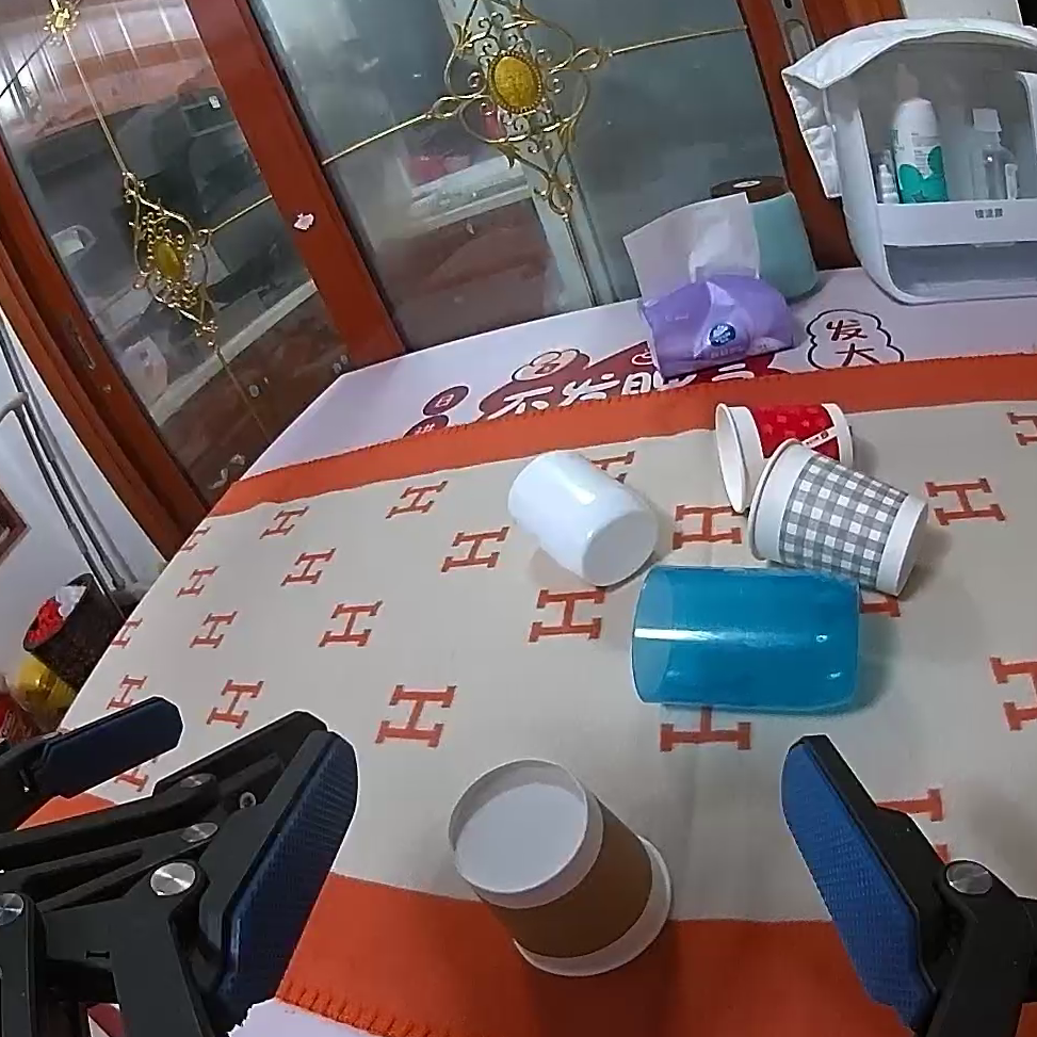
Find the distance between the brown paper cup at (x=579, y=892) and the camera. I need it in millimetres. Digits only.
207
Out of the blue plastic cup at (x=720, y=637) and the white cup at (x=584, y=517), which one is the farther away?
white cup
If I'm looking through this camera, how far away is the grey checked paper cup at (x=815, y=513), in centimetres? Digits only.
32.7
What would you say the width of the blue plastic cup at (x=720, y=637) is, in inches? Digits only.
2.7
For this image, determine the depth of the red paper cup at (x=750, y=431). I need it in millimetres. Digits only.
388
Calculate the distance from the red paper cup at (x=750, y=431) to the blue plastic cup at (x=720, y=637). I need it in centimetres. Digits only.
15.8
